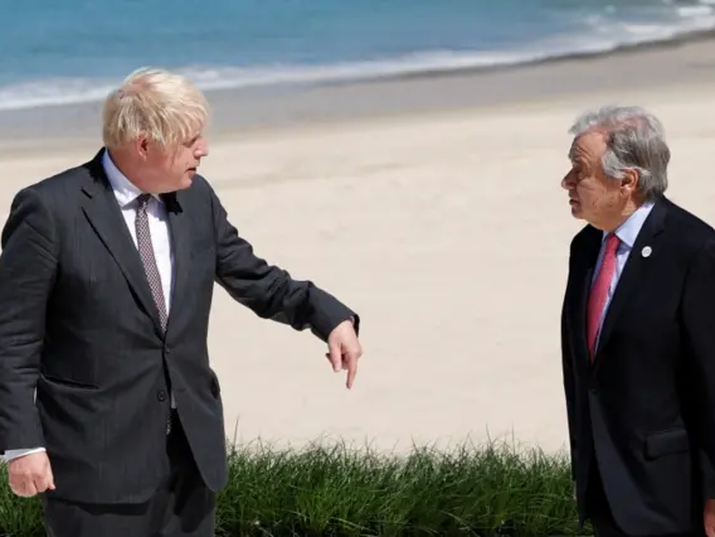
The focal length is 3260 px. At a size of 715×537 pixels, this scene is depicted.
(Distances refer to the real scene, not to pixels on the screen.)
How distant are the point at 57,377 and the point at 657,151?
1.47 metres

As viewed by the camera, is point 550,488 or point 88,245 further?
point 550,488

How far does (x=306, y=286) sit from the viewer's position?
8.31 m

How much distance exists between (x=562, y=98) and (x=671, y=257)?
79.9 feet

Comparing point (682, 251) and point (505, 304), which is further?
point (505, 304)

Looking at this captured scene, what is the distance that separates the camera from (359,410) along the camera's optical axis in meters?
15.1

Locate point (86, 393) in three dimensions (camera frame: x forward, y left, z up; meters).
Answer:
(7.48, 0.62, -0.29)

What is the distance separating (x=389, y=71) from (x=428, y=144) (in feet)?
43.1

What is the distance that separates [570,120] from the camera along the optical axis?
27.7 m

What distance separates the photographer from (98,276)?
7.39m

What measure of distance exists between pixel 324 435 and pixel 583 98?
17.7m

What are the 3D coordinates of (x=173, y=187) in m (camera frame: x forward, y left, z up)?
(7.42, 0.42, 0.18)

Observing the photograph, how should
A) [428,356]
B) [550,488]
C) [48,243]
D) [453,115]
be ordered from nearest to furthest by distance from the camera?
[48,243] < [550,488] < [428,356] < [453,115]

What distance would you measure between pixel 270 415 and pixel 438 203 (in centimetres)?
768

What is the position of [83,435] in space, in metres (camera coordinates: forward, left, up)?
(7.50, 0.63, -0.38)

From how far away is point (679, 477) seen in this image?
760 centimetres

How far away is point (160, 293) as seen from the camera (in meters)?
7.56

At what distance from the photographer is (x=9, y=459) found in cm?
732

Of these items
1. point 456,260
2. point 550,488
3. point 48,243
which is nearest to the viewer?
point 48,243

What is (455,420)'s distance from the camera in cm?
1485

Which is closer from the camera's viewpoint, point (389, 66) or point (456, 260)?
point (456, 260)

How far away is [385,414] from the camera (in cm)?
1502

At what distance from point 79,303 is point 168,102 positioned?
0.54m
